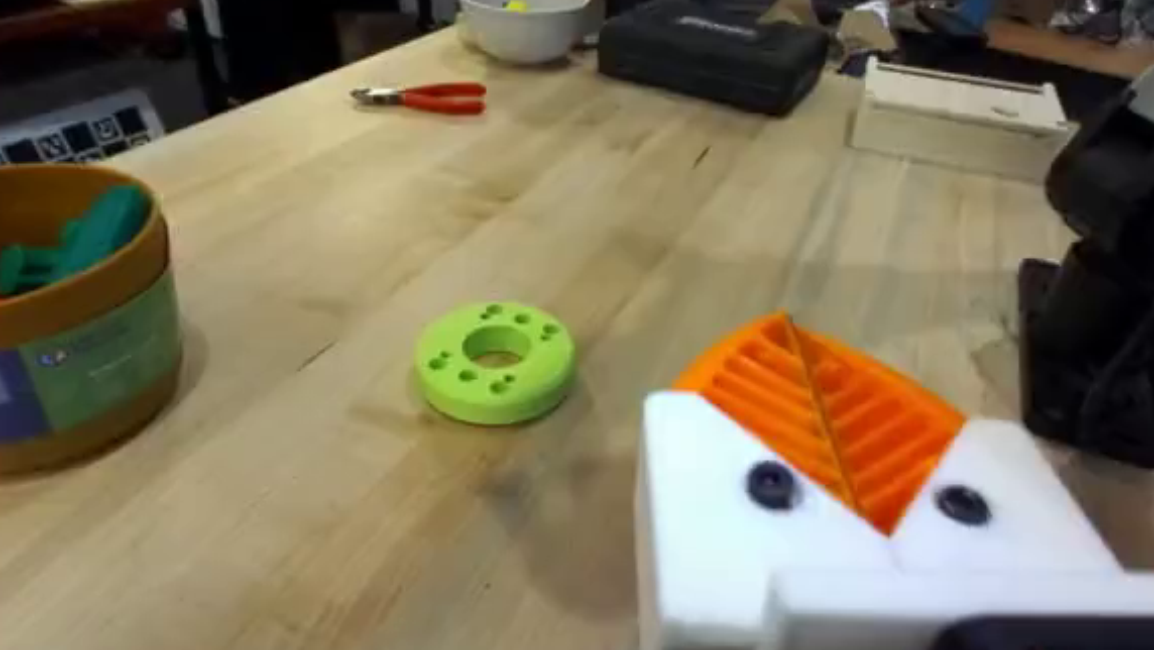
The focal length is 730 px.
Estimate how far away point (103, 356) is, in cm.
32.8
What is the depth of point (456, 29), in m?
0.958
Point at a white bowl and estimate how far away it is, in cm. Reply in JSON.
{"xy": [527, 37], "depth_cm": 81.8}
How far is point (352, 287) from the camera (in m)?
0.479
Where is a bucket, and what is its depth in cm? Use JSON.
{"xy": [75, 342], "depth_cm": 31.4}
